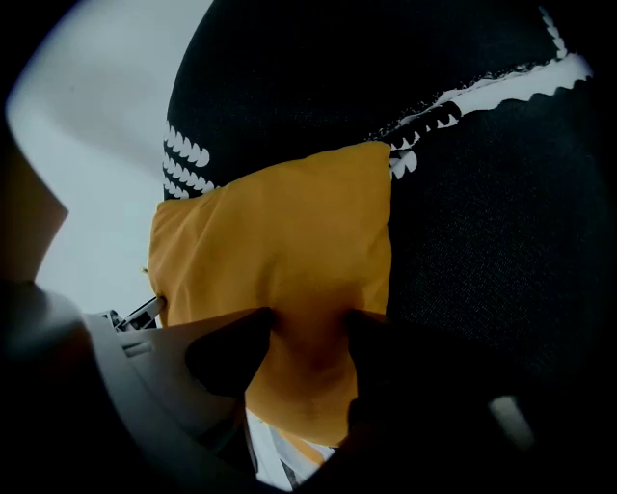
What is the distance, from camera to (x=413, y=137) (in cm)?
13.5

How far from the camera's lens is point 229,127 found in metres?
0.150

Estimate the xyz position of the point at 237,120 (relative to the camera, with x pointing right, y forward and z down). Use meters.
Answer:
(-0.091, 0.143, -0.158)

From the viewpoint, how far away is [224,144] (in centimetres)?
17.0

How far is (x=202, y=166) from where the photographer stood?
0.201m

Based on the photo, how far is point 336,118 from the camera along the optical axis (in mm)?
144

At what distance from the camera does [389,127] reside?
0.485 feet

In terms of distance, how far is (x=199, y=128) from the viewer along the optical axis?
146mm

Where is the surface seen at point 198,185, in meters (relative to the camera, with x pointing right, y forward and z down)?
(-0.220, 0.240, -0.116)

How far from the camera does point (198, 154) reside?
0.182 meters

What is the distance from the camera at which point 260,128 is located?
155 millimetres

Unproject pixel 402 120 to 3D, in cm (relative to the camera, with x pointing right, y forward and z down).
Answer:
(12.1, 13.5, -16.0)
